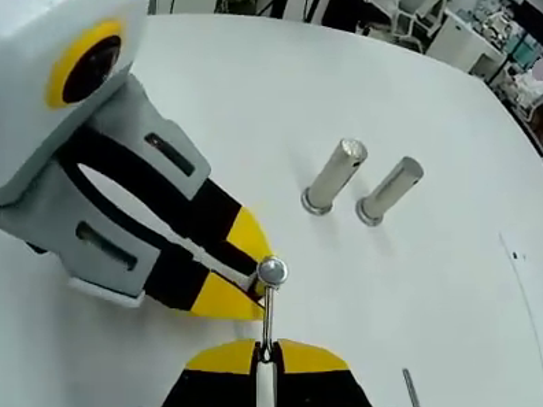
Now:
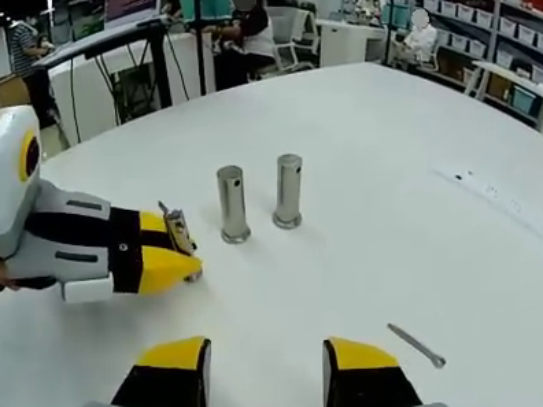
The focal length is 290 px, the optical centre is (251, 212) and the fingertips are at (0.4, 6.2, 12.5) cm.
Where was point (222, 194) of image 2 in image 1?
[334, 161]
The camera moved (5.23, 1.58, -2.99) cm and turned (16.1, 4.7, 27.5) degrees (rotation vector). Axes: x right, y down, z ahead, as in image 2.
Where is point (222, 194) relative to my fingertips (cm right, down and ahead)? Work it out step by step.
In image 1: (334, 161)
Lens distortion: small
With the camera's turn undone = (334, 161) rotated by (-16.1, -4.7, -27.5) degrees = (295, 215)
Disparity in x = 295 − 222 = 73 px
Pixels from centre = 295 − 251 = 44 px
Depth = (focal length × move right − pixels from centre × move ahead) / disparity = (290 × 5.23 − 44 × (-2.99)) / 73 = (1516.7 − (-131.56)) / 73 = 1648.26 / 73 = 22.6 cm
Right of the camera = (x − centre x) × depth / focal length = (222 − 251) × 22.6 / 290 = -2.3 cm
Down from the camera = (y − centre y) × depth / focal length = (194 − 212) × 22.6 / 290 = -1.4 cm
From the fingertips = (right, down, depth) − fingertips = (-2.3, -1.4, 22.6) − (0.4, 6.2, 12.5) = (-2.7, -7.6, 10.1) cm
Would the fingertips close on that exact spot? no
